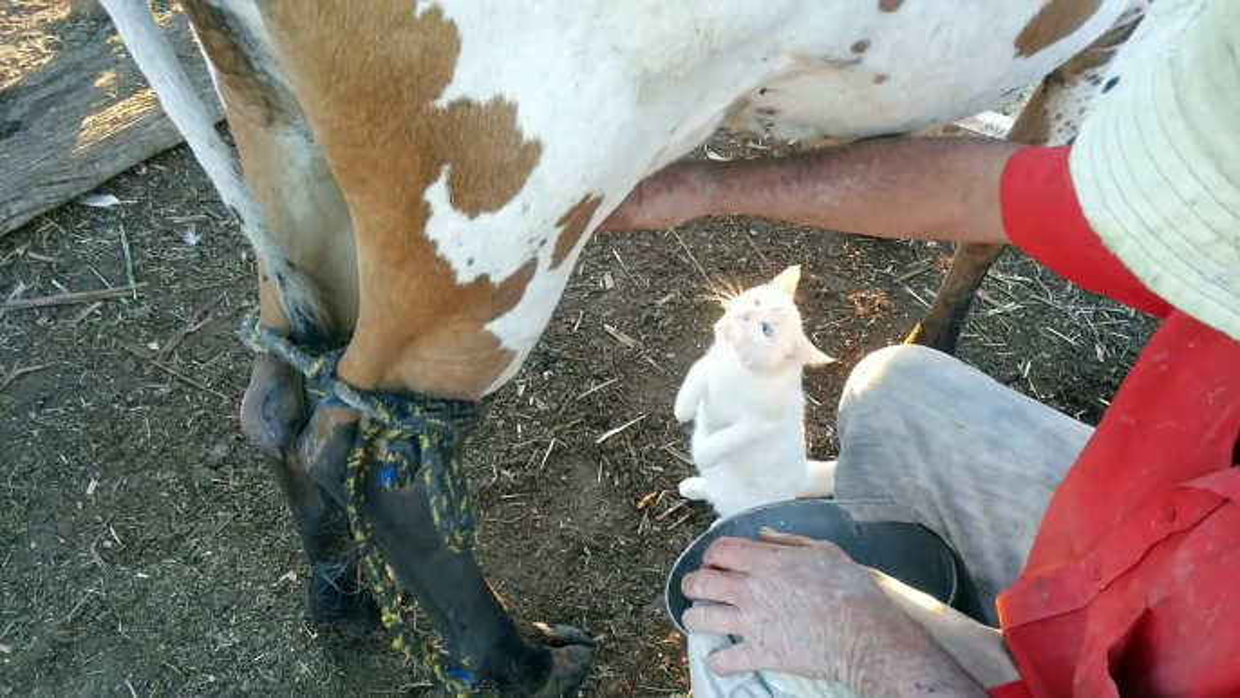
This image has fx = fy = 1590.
[INFO] distance from camera to the metal bucket (m): 1.49
